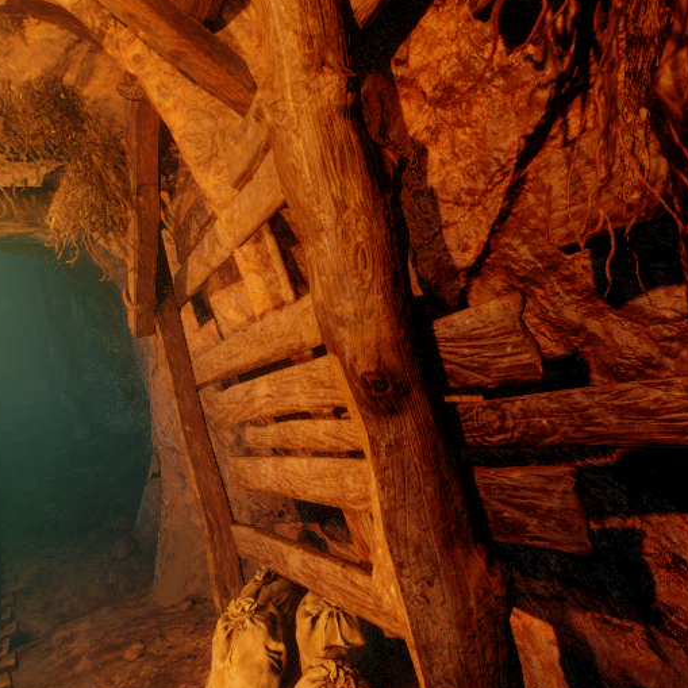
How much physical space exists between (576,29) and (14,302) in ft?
48.6

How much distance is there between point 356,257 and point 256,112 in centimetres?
62

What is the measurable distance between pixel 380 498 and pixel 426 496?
0.51ft

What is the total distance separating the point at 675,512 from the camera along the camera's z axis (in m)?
1.26

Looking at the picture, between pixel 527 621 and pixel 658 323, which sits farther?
pixel 527 621

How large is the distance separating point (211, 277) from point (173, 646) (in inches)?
129

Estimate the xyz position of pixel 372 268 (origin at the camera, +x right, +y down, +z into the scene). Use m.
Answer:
(0.09, -0.23, 1.32)

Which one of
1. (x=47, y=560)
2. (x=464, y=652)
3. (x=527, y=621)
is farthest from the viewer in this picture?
(x=47, y=560)

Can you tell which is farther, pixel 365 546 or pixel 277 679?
pixel 277 679

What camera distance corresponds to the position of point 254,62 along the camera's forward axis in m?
2.23

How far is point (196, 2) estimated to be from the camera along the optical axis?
6.75ft

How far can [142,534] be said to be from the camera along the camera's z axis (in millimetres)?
6237

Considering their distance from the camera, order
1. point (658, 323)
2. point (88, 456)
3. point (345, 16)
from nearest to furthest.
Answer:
point (658, 323)
point (345, 16)
point (88, 456)

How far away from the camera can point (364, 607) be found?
2.06 metres

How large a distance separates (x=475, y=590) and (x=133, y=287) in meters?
3.03

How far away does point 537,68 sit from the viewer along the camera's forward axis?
1.23 m

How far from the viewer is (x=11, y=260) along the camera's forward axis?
11928mm

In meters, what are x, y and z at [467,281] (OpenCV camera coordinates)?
(0.47, -0.24, 1.65)

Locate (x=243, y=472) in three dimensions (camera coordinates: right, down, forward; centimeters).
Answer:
(-70, 90, 307)

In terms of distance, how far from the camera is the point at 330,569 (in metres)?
2.26

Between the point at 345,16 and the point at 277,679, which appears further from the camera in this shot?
the point at 277,679

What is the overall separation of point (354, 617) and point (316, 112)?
290 cm

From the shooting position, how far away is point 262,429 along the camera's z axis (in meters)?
2.71
